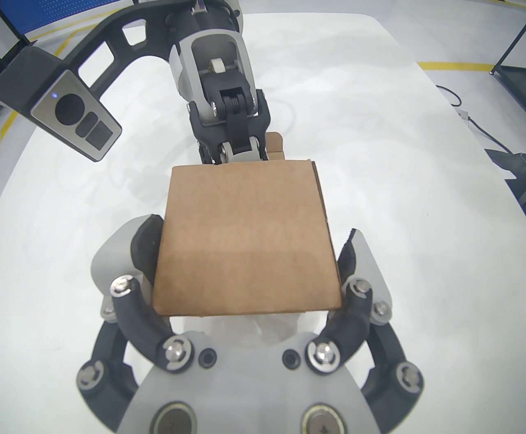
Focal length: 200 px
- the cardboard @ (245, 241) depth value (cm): 9
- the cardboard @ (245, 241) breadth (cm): 8
